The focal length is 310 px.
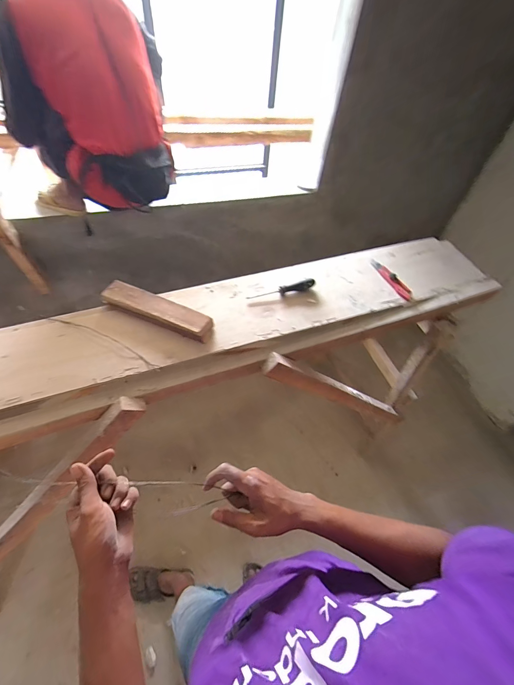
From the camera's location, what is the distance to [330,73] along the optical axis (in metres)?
1.039

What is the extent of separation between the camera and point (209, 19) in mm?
1228

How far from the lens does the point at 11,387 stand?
2.031ft

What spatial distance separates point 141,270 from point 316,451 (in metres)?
1.182

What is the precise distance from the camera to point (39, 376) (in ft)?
2.099

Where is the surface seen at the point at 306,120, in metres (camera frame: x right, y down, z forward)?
(0.189, -0.851, 1.177)

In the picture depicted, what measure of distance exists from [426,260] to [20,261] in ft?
4.493

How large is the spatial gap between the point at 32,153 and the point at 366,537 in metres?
1.710

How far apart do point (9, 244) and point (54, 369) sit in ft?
2.068

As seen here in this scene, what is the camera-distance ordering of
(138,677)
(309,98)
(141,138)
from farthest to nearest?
(309,98) > (141,138) > (138,677)

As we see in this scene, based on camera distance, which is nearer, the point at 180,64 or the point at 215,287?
the point at 215,287

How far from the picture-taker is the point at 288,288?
82.0 centimetres

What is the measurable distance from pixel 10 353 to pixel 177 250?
78.9 centimetres

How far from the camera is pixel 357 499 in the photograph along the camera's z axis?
1.524 m

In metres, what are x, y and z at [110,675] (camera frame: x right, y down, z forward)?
(-0.151, 0.342, 0.316)

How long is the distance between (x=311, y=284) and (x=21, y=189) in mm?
1138

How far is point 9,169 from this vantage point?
1174 mm

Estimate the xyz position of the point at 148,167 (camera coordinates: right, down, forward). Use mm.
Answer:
(-358, -580, 1015)

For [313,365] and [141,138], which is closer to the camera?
[141,138]

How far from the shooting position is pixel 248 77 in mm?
1326

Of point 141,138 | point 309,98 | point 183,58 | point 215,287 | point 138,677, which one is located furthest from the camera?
point 183,58

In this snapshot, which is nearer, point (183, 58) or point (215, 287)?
point (215, 287)

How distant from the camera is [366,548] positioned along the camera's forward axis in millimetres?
429
